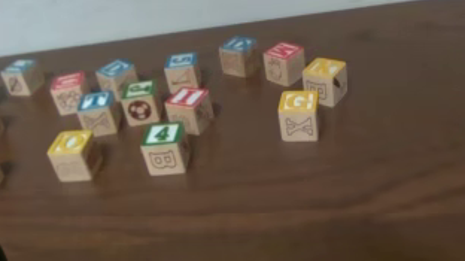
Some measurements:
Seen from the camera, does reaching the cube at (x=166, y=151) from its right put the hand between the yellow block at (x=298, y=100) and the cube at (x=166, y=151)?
Yes.
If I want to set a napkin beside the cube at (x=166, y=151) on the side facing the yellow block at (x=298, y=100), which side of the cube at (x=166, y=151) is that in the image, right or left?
Right.
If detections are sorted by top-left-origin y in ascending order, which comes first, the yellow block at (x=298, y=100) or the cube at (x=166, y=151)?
The yellow block.
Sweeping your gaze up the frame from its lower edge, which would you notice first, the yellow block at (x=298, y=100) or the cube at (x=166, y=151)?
The cube.
